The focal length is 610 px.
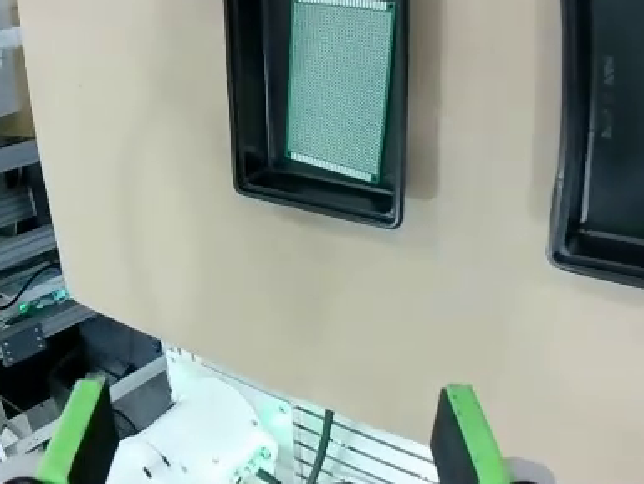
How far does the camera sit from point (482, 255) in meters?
0.373

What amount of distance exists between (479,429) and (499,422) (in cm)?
31.4

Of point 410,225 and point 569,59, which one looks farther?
point 410,225

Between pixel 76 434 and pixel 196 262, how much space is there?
439 millimetres

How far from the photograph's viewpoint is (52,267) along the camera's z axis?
205.8 cm

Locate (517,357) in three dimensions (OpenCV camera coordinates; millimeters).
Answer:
(131, 76, 380)

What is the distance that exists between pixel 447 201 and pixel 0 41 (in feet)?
4.787

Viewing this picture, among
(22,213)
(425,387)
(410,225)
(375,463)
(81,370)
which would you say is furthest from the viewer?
(81,370)

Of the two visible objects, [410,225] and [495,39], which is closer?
[495,39]

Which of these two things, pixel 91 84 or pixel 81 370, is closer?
pixel 91 84

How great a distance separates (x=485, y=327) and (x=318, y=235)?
141 millimetres

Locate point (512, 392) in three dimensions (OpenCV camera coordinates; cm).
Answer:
(13.2, 10.3, 39.0)

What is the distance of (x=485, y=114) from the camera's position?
0.342m

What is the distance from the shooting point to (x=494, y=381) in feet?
1.298

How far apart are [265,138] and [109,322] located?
2237 mm

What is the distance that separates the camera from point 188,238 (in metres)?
0.539

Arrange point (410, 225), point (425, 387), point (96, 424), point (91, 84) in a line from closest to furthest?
1. point (96, 424)
2. point (410, 225)
3. point (425, 387)
4. point (91, 84)

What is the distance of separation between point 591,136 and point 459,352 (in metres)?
0.176

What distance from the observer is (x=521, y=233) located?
1.159 ft

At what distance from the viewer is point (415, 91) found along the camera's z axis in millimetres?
363

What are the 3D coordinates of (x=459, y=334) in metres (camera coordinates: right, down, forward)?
(0.095, 0.063, 0.403)

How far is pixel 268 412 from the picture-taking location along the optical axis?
765 mm

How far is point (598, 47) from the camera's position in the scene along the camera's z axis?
286mm
